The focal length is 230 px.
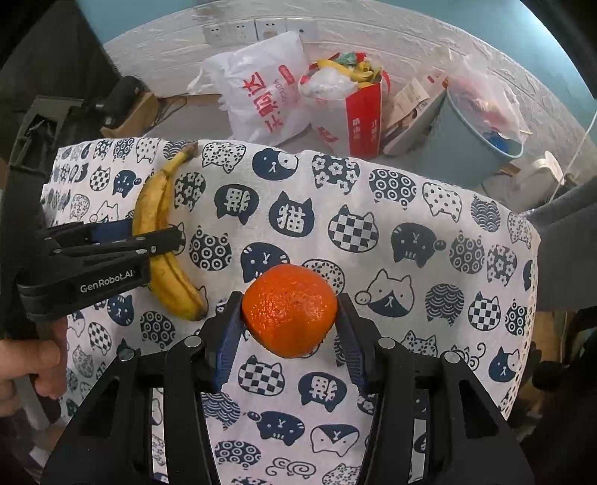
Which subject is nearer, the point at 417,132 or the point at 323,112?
the point at 323,112

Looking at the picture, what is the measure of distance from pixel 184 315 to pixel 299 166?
14.9 centimetres

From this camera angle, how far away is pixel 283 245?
18.0 centimetres

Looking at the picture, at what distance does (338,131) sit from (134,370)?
528mm

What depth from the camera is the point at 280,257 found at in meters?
0.180

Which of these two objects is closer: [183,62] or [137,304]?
[137,304]

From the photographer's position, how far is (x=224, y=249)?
0.185m

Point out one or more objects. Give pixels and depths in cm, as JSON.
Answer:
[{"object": "cloth", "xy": [373, 261], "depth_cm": 17.0}, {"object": "banana", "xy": [169, 281], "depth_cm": 15.9}]

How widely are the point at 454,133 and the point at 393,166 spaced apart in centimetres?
22.6

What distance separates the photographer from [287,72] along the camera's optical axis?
0.468 m

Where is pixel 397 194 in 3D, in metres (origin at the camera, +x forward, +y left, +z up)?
(0.167, -0.087, 0.038)

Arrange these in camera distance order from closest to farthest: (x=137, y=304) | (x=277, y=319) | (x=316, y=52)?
1. (x=277, y=319)
2. (x=137, y=304)
3. (x=316, y=52)

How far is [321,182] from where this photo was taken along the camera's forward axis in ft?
0.574

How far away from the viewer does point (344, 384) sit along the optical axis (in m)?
0.152

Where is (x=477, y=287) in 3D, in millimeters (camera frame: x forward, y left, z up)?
(149, -166, -40)

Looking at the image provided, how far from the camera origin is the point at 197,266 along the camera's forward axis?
0.183m

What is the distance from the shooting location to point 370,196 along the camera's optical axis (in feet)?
0.555

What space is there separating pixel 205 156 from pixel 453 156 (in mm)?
536
